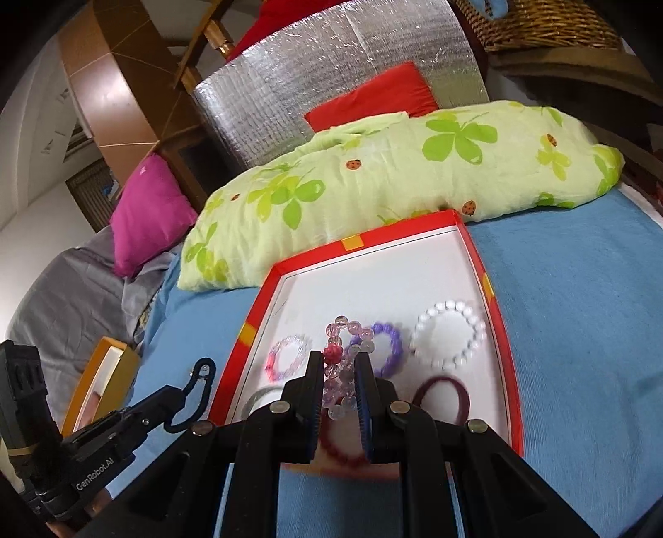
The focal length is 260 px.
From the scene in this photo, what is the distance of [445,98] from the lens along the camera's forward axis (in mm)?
579

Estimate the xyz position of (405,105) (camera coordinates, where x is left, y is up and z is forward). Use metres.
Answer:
(-0.205, 0.548, 0.579)

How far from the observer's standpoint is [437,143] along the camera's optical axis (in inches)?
9.59

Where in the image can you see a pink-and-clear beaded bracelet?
[286, 356]

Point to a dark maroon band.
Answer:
(446, 397)

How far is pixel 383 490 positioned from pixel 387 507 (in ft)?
0.045

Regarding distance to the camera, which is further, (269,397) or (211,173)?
(211,173)

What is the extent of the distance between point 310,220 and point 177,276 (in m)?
0.485

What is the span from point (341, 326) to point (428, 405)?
3.53 inches

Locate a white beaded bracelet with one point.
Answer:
[450,339]

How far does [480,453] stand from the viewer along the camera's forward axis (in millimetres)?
52

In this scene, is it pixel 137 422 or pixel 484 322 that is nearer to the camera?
pixel 137 422

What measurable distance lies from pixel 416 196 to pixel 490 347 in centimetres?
18.1

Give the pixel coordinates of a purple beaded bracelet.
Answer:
(383, 348)

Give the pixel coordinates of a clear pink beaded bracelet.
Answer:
(342, 364)

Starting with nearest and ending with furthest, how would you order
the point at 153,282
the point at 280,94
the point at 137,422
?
1. the point at 137,422
2. the point at 153,282
3. the point at 280,94

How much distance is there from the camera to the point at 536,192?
21.6 centimetres

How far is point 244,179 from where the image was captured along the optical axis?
485mm

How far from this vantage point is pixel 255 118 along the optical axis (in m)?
0.760

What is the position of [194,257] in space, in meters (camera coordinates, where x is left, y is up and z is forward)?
(0.267, 0.065, 0.425)

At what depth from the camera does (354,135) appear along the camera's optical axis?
1.728 ft

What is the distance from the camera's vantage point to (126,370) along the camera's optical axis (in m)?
0.421
